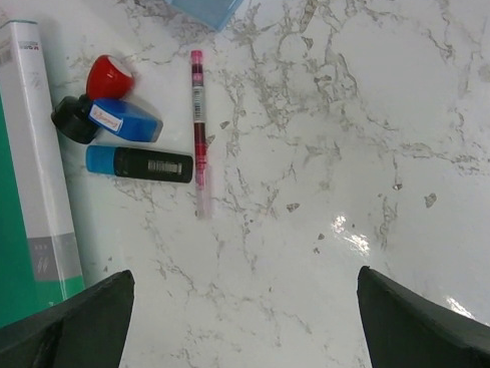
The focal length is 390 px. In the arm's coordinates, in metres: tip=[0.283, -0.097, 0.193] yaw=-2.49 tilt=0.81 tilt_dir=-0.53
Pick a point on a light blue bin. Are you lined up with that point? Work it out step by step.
Light blue bin: pixel (212, 4)
Spot straight below the gripper: (330, 219)
Offset right in the picture ≈ -0.081 m
Offset up in the picture ≈ 0.160 m
Picture right, in the arm's axes = (cos(yaw), sin(yaw)) = (cos(-2.49), sin(-2.49)) = (-0.795, -0.606)
Picture up, in the arm's axes = (-sin(yaw), cos(yaw)) = (0.606, -0.795)
Move = offset right * picture right + offset up * picture up = -0.081 * (-0.795, -0.606) + 0.160 * (0.606, -0.795) = (0.161, -0.078) m
Target = tip + move = (0.283, -0.097) + (0.161, -0.078) = (0.444, -0.175) m
Length of the move = sqrt(0.161^2 + (-0.078)^2) = 0.179 m
Lined up (within 0.02 m)? 0.179 >= 0.02, so no
